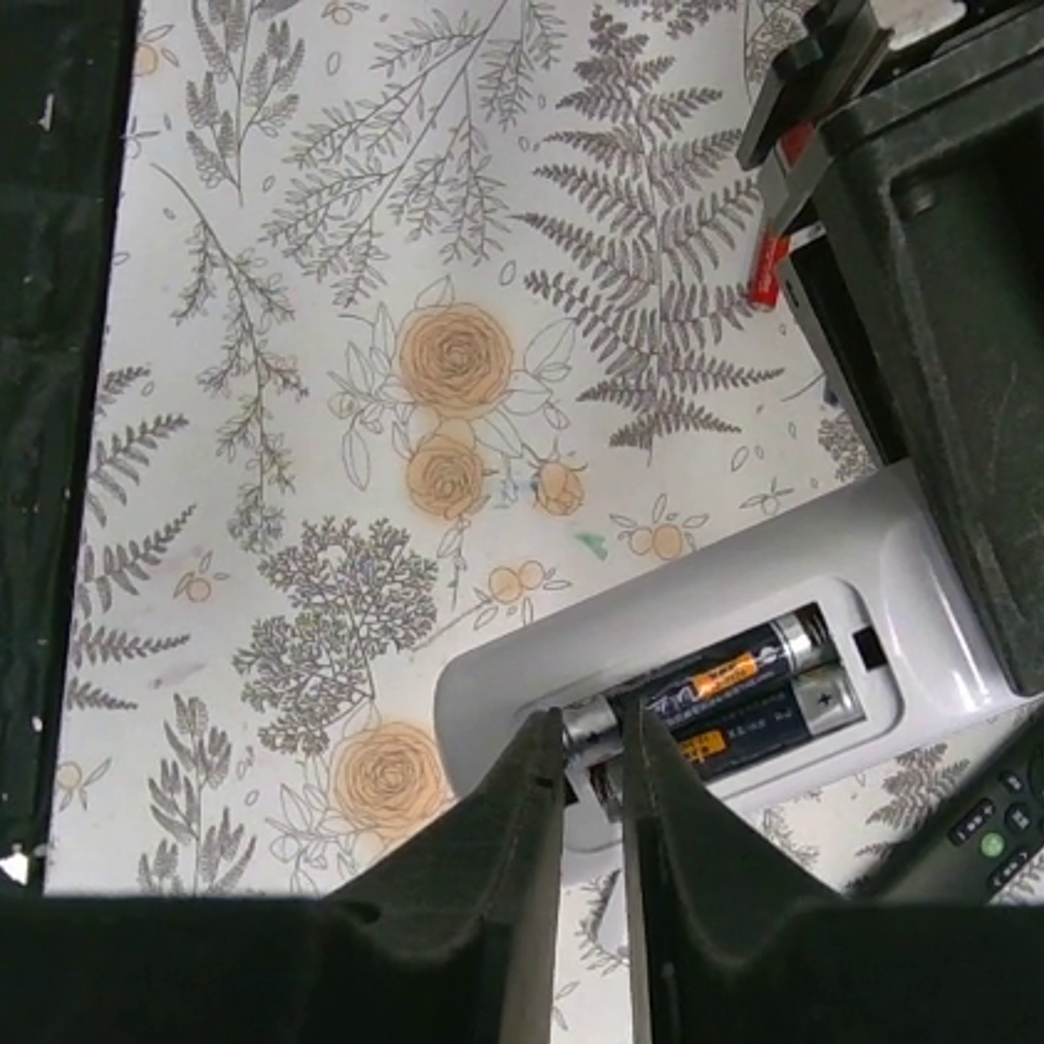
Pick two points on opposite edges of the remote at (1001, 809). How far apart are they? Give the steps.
Actual size ≈ 3.8 cm
Opposite edges: (973, 779), (1040, 849)
Apparent size = sqrt((1040 - 973)^2 + (849 - 779)^2) = 97 px
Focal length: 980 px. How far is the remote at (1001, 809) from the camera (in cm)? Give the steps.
Depth = focal length * actual size / apparent size = 980 * 3.8 / 97 = 38.4 cm
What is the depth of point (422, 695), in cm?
33.8
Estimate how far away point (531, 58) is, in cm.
34.0
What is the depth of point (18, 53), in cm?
31.0
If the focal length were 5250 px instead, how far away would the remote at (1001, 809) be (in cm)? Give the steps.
Depth = focal length * actual size / apparent size = 5250 * 3.8 / 97 = 205.7 cm
